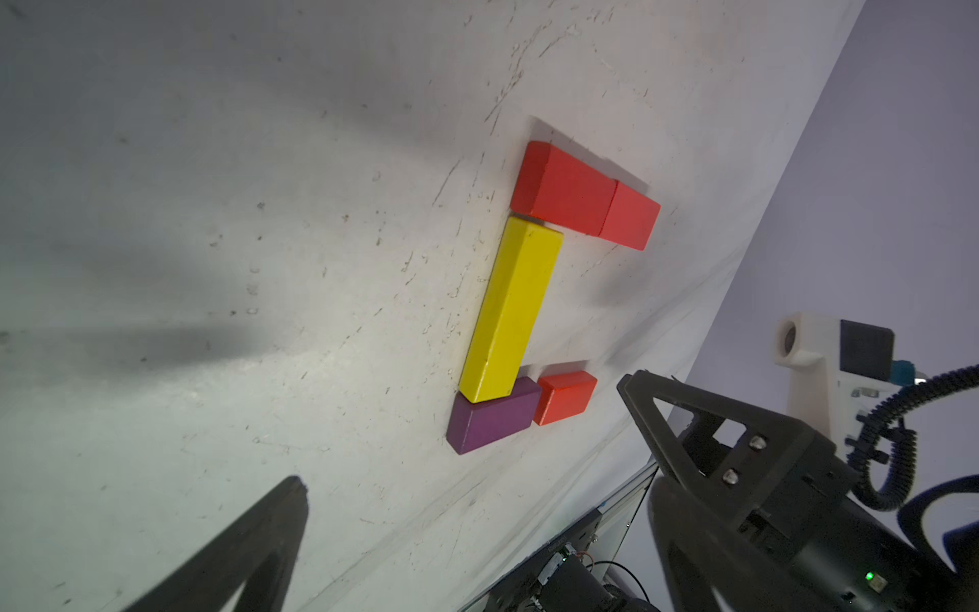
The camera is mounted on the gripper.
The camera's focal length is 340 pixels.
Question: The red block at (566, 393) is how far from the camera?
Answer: Approximately 23.9 cm.

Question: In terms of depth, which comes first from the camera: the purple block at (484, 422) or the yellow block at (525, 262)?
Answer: That would be the yellow block.

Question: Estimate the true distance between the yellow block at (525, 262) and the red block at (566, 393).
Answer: Roughly 11.7 cm.

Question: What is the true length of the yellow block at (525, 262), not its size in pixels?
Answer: Maybe 8.8 cm.

